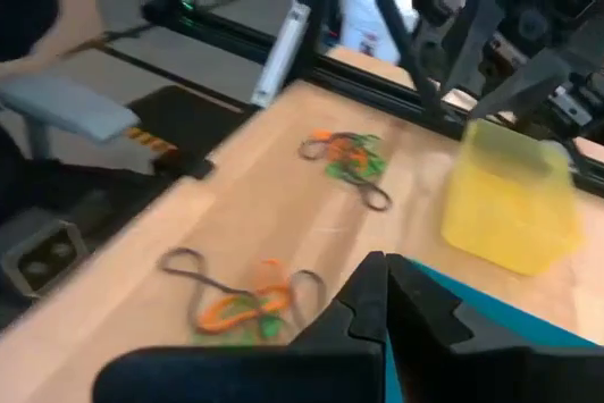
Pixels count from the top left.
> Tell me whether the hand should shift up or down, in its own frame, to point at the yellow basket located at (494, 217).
down
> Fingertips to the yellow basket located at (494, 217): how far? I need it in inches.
10.7
